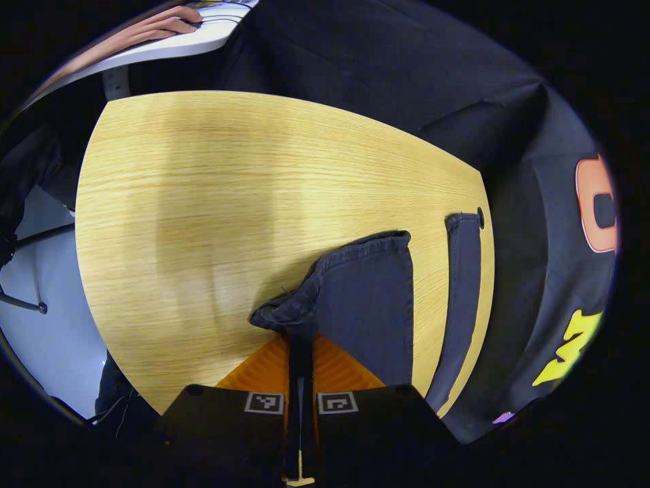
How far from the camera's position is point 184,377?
9.3 cm

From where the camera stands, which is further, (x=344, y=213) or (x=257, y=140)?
(x=344, y=213)

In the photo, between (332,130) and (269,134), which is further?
(332,130)

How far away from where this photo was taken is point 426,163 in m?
0.265

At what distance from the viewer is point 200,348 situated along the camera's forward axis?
0.104 meters

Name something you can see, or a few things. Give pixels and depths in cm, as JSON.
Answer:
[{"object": "lifted cuff", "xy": [291, 308], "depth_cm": 13.0}]

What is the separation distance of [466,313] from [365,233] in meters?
0.322

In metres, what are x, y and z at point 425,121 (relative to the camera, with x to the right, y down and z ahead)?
(0.332, -0.438, 0.532)

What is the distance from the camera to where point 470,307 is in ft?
1.133

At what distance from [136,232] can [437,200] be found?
0.328 meters

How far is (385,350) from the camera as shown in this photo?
0.187 m

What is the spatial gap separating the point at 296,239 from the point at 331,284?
4.5 cm

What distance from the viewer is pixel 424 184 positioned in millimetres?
252

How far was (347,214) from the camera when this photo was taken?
17.3cm

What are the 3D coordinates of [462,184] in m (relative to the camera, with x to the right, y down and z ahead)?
(0.274, -0.133, 0.351)

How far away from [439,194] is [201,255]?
30.2 cm

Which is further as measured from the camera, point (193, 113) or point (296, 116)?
point (296, 116)

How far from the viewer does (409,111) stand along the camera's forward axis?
505 millimetres
